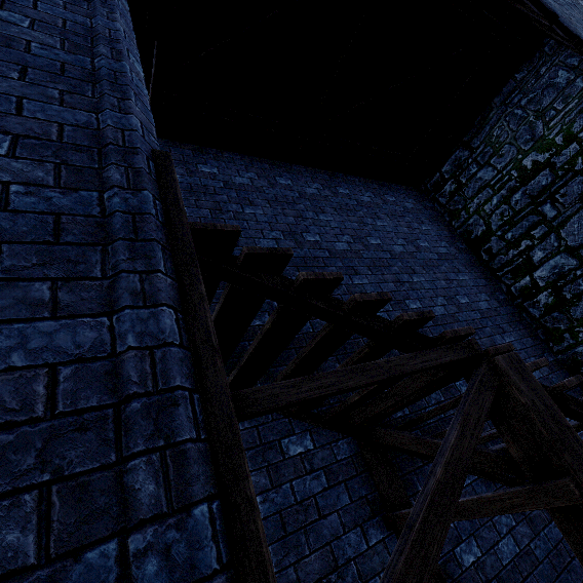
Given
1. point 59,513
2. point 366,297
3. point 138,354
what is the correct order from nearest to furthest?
point 59,513, point 138,354, point 366,297

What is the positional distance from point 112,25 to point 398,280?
5.15 metres

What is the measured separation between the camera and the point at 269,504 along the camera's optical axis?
3010 mm

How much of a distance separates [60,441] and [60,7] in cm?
347

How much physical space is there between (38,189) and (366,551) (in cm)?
377

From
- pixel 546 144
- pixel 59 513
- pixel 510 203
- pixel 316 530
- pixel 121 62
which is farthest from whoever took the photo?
pixel 510 203

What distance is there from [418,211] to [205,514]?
27.1 ft

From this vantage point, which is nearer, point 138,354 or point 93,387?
point 93,387

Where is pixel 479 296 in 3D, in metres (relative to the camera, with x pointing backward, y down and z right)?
(-6.82, 0.08, 3.97)

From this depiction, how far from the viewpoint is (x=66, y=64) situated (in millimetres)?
2250

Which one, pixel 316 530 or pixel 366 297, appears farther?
pixel 316 530

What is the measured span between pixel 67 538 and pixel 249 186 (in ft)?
17.9

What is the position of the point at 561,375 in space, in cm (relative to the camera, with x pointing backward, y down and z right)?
(-630, 160, 525)

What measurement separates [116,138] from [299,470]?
10.4 feet

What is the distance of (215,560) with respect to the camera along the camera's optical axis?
102 centimetres

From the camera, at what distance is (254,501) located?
1210mm

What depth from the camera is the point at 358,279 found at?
5462 millimetres

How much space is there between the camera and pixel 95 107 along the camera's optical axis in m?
2.10

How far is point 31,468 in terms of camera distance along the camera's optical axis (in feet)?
3.27

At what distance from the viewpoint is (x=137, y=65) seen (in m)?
2.78

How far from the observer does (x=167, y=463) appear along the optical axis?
1.11 m

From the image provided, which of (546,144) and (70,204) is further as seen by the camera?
(546,144)

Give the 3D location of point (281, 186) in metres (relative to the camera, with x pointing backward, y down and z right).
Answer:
(-6.20, -2.03, -0.17)
